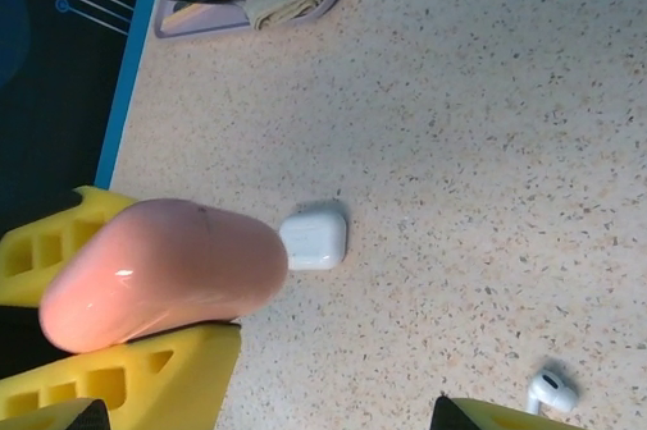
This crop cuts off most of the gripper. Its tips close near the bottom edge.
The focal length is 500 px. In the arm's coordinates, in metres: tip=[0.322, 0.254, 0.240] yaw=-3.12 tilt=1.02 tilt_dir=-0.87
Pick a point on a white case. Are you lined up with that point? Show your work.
White case: at (313, 238)
Where the gripper would land if lowered vertically: (599, 388)
Error right in the image: about -0.163 m
Error up in the image: about 0.105 m
Image right, in the arm's axes = (cos(yaw), sin(yaw)) = (cos(-3.12), sin(-3.12)) = (-1.000, -0.022)
Image up, in the arm's axes = (-sin(yaw), cos(yaw)) = (0.022, -1.000)
Move = error right * image right + error up * image up = -0.163 * (-1.000, -0.022) + 0.105 * (0.022, -1.000) = (0.165, -0.101) m
Goal = tip + move = (0.322, 0.254) + (0.165, -0.101) = (0.487, 0.153) m
Length of the move = sqrt(0.165^2 + (-0.101)^2) = 0.193 m
Lined up (within 0.02 m)? 0.193 >= 0.02, so no
